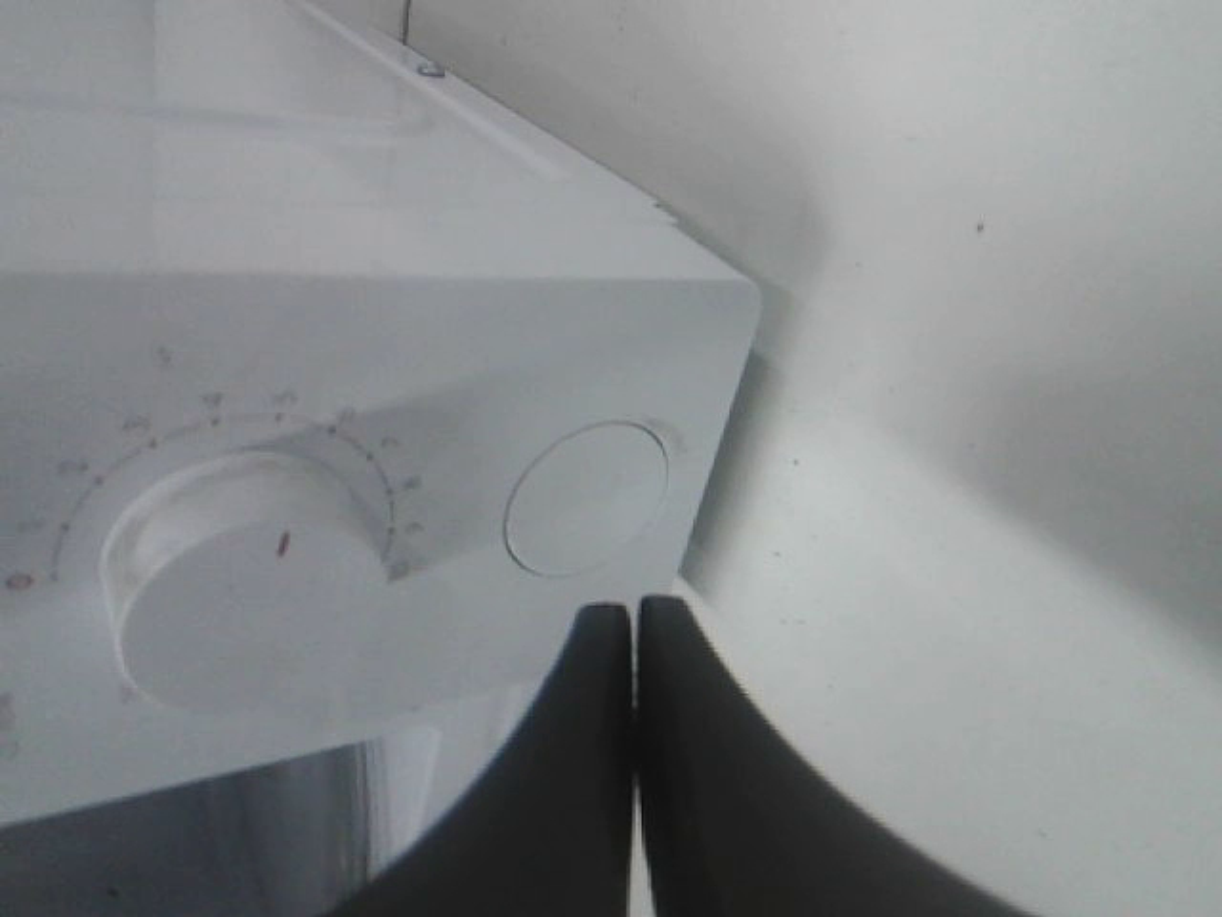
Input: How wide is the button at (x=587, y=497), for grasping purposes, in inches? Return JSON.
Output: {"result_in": 1.4}
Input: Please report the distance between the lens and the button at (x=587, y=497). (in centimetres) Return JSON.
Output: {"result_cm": 17.8}
